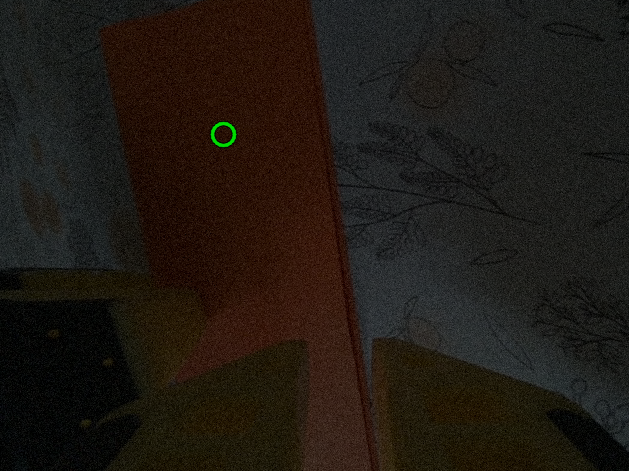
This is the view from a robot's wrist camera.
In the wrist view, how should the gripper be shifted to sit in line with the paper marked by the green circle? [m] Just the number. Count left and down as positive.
(0.03, -0.02)
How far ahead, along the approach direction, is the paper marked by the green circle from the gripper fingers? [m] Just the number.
0.07
